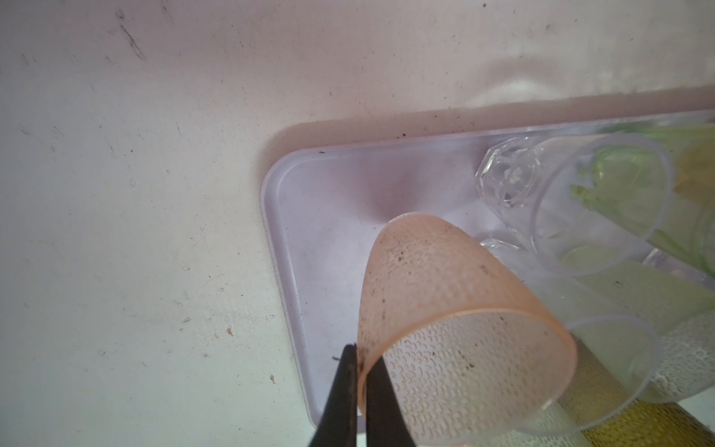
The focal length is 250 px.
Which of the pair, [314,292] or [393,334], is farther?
[314,292]

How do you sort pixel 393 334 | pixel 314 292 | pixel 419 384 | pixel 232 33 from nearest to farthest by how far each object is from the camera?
pixel 393 334 < pixel 419 384 < pixel 232 33 < pixel 314 292

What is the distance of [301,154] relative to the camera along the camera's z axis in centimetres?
15.6

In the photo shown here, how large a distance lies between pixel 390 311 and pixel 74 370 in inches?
12.01

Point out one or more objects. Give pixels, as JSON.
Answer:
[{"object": "pale pink dimpled glass", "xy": [445, 306]}]

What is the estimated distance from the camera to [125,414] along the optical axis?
24.0 cm

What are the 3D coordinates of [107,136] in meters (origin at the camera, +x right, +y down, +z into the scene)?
(-0.153, -0.048, 0.152)

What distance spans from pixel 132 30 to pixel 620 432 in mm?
386

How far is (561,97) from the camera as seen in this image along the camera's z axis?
163 millimetres

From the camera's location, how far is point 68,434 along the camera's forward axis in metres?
0.24

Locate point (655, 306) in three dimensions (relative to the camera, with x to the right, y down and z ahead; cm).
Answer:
(17.0, 4.6, 14.3)

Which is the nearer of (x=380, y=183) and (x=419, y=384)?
(x=419, y=384)

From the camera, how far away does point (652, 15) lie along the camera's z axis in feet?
0.49

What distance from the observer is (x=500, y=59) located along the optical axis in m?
0.15

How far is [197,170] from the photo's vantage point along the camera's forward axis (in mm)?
162

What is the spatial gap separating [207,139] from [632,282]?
0.28m

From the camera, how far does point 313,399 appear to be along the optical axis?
24.6 centimetres
